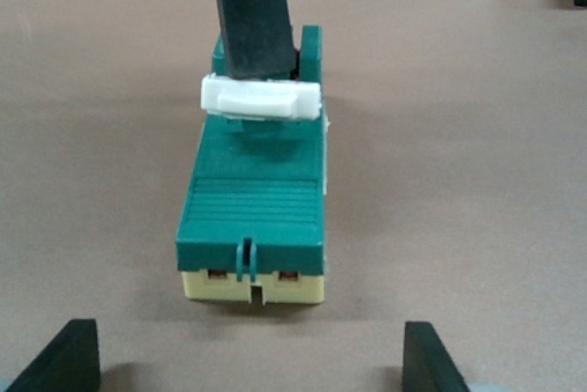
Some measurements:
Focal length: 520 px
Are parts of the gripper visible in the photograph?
Yes, they are.
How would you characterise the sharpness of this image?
The image is slightly soft and grainy.
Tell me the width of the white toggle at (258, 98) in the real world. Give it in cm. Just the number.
1.3
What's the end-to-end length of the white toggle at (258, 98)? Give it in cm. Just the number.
3.9
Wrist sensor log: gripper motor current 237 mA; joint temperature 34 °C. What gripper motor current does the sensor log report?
237 mA
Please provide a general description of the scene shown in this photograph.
A device with a ribbed green cover, a pale yellow base and a white crosspiece rests on a plain brownish surface. A dark, bar-shaped part extends from behind the crosspiece to the top edge of the image. Two dark gripper fingers are visible in the lower corners.
